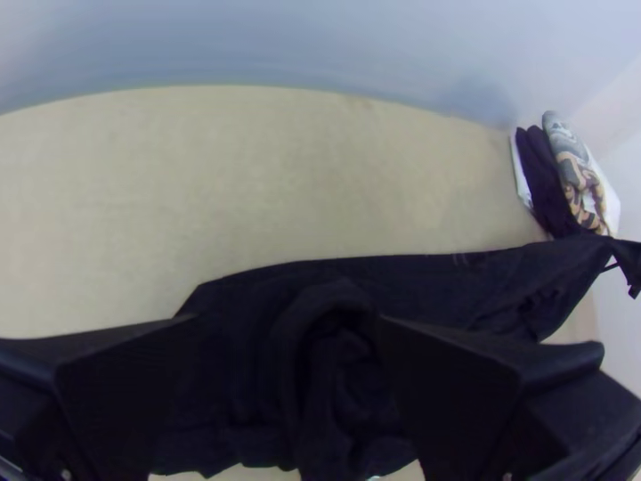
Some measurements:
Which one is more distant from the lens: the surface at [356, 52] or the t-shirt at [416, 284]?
My answer is the surface at [356, 52].
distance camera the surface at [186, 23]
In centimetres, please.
30.3 centimetres from the camera.
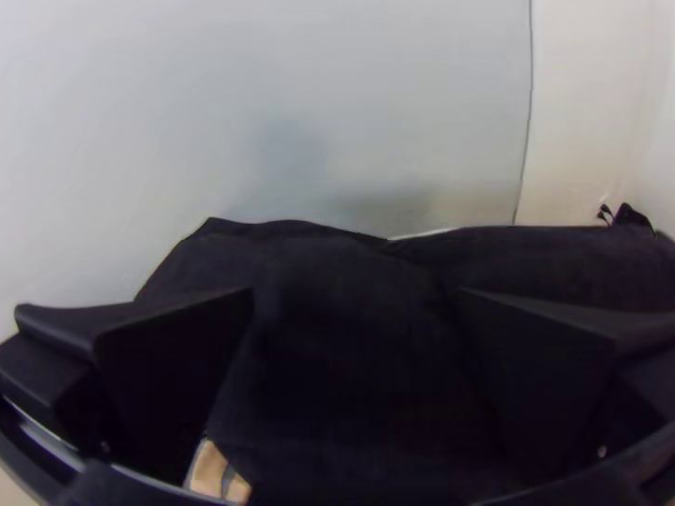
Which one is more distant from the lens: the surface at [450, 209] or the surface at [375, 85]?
My answer is the surface at [450, 209].
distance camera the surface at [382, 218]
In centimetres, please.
49.7 centimetres from the camera.
